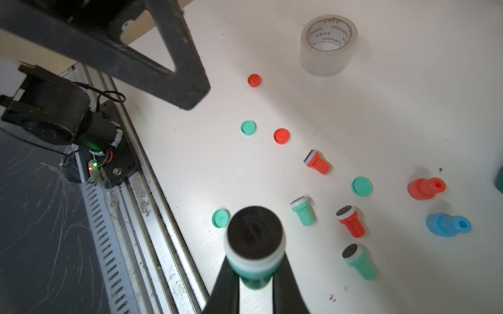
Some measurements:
**From the gripper camera's point of view, where exactly is the tape roll? Please answer with x, y, z in centimetres using the axes x right, y down, z forward.**
14.6, -22.1, 35.1

